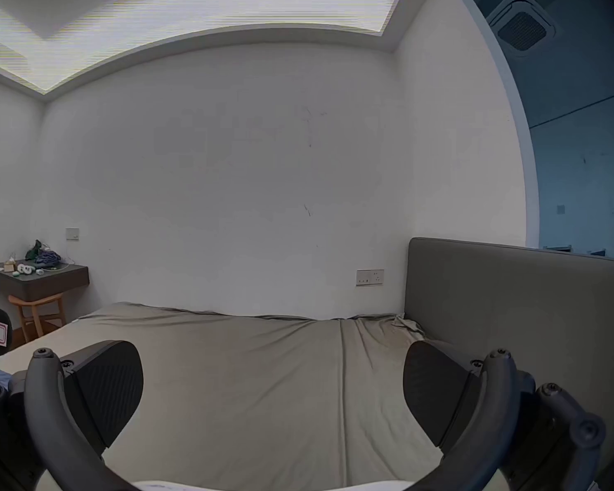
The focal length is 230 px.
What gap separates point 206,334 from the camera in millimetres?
1058

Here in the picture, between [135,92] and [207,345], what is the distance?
1.775 metres

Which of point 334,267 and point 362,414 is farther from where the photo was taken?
point 334,267

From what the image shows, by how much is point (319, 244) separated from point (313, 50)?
4.367ft

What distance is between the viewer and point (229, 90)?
122.3 cm

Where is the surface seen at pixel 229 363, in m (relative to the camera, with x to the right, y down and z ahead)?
(-0.300, 0.485, 0.841)

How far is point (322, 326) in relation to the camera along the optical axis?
1.280 meters

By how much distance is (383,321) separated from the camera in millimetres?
1346

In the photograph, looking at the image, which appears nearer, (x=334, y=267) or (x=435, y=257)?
(x=435, y=257)

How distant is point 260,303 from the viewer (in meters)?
1.357

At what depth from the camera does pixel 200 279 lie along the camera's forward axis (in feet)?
4.292

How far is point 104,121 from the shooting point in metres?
1.129

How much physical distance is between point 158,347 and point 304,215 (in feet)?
3.390

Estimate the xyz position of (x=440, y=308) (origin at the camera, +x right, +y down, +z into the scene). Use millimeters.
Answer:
(664, 306, 1024)

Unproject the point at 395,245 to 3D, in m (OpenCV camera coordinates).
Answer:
(0.549, 0.005, 1.407)

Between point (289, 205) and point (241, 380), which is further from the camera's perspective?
point (289, 205)

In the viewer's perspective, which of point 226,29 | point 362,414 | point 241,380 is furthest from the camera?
point 226,29

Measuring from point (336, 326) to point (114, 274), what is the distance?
1506 mm

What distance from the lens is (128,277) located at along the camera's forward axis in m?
1.257

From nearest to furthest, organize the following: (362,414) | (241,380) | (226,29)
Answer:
(362,414)
(241,380)
(226,29)

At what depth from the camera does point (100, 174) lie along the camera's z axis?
116.8 centimetres

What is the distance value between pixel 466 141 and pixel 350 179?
69.3cm

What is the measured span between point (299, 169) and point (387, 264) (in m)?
0.779
